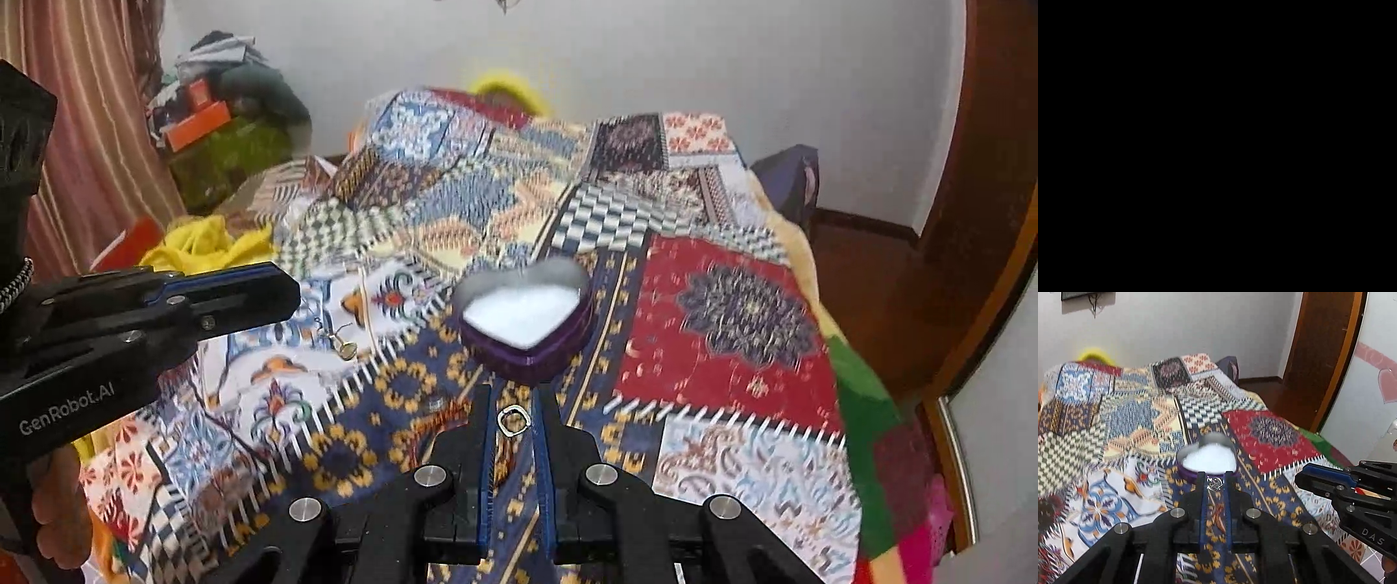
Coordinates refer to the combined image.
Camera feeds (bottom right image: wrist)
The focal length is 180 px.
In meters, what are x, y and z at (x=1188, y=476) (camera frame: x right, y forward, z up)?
(-0.043, 0.270, -0.058)

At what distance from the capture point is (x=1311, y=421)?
1.716 meters

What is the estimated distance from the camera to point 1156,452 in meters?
0.318

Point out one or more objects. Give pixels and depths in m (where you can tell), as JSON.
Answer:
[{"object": "wooden door", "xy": [1326, 327], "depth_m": 1.311}, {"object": "small silver ring", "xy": [1215, 483]}, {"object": "purple heart-shaped tin", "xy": [1206, 458], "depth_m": 0.300}]

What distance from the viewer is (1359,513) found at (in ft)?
0.301

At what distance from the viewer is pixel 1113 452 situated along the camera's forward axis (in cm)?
29.1

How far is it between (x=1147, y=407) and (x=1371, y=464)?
0.419m

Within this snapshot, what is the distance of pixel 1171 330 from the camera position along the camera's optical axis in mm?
1238

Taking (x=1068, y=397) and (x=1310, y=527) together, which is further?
(x=1068, y=397)

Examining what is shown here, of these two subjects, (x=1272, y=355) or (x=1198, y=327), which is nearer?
(x=1198, y=327)

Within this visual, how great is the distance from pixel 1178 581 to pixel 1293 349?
7.405 feet

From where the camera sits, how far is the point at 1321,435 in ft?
4.096

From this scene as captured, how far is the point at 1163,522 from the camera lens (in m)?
0.072

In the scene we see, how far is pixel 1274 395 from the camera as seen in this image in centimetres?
198.3

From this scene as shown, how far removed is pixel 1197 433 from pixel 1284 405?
1.680 meters

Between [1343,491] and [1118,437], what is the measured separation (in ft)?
1.202

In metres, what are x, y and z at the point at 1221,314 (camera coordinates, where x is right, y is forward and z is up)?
(0.034, 1.329, 1.069)

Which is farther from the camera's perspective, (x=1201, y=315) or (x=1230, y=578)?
(x=1201, y=315)
